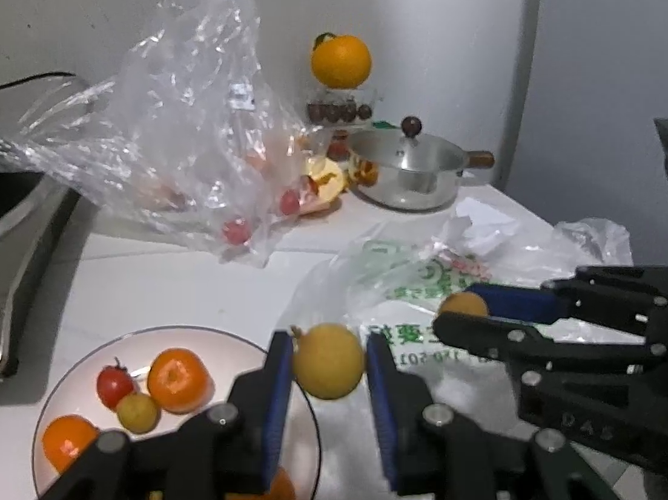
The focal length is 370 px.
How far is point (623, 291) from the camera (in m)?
0.14
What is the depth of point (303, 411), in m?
0.20
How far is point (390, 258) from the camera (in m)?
0.32
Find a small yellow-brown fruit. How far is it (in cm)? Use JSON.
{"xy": [327, 362], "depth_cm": 10.9}
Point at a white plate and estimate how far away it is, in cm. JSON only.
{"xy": [226, 357], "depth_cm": 23.6}
